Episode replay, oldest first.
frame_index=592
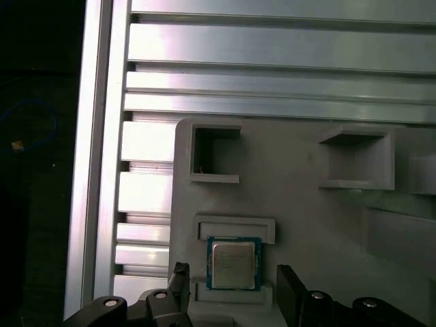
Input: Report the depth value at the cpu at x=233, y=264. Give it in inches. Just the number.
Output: 7.3
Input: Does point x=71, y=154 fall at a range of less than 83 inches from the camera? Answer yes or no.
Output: yes
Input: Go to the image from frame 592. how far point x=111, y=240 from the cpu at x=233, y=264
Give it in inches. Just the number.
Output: 3.8
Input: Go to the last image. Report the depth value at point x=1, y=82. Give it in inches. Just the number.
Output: 43.2
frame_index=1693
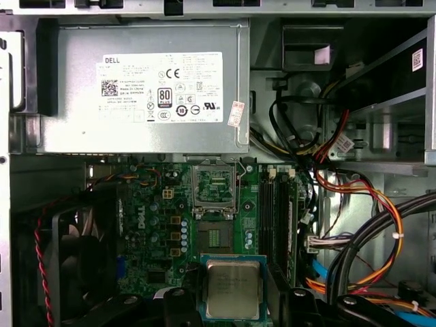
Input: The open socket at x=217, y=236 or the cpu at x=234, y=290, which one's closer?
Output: cpu
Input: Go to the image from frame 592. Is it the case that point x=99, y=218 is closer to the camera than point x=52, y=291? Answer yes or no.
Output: yes
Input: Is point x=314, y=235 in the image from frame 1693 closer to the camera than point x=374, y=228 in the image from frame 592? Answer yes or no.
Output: no
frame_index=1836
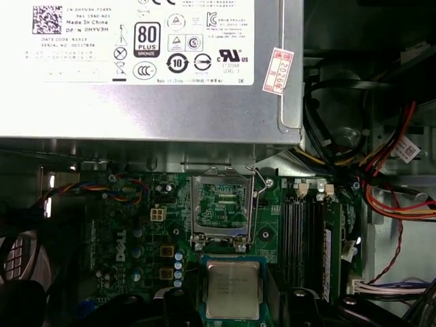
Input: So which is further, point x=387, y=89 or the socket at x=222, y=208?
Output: socket at x=222, y=208
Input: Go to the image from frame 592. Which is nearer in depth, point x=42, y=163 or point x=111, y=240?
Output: point x=111, y=240
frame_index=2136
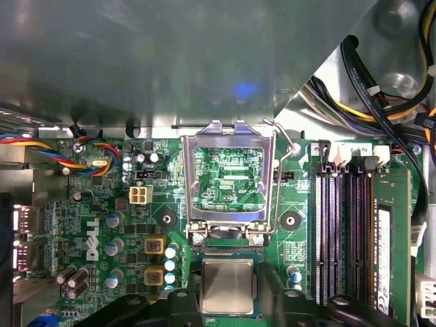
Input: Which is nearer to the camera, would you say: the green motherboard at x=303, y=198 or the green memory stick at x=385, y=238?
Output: green memory stick
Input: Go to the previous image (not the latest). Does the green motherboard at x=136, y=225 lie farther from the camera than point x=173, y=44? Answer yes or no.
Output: yes
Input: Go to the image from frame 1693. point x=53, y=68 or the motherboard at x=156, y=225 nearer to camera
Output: point x=53, y=68
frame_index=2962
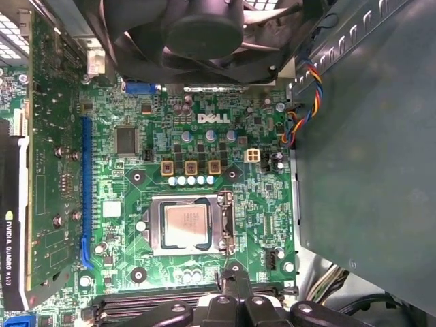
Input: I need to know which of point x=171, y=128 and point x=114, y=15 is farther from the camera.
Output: point x=171, y=128
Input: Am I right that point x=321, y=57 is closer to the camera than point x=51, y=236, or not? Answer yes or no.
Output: no
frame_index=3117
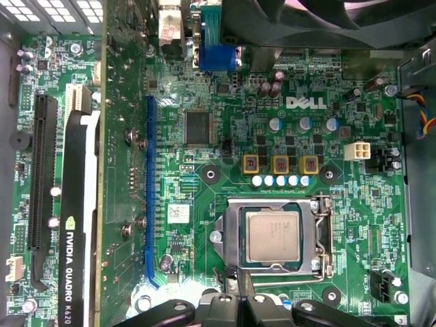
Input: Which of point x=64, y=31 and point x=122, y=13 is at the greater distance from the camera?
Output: point x=64, y=31
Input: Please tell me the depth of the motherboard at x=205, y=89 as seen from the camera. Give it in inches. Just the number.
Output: 6.7
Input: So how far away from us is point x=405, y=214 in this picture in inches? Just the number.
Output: 6.9
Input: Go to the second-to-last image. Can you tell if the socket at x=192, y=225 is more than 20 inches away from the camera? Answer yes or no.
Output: no
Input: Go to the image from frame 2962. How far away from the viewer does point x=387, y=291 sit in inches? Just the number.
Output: 5.0
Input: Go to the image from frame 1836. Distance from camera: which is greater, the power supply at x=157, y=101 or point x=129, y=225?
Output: point x=129, y=225
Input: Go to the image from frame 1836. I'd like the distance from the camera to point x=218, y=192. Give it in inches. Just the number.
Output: 8.9
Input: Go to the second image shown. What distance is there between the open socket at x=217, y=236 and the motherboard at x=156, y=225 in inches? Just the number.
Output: 2.8
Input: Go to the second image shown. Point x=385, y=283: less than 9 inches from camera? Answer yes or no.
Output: no
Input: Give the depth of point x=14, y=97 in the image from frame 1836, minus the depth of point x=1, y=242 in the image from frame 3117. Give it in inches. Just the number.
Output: -2.7
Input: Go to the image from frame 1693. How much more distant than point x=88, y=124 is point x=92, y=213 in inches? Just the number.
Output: 2.6
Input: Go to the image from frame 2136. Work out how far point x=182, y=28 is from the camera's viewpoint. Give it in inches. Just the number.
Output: 2.2
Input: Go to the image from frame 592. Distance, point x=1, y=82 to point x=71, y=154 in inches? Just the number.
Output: 16.3
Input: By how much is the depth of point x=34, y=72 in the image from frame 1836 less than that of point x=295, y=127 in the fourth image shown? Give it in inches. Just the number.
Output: 3.4
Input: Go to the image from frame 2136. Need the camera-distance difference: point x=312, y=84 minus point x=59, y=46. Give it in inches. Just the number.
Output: 3.3
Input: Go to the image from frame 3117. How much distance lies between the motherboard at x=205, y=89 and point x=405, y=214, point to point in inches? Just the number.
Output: 6.1
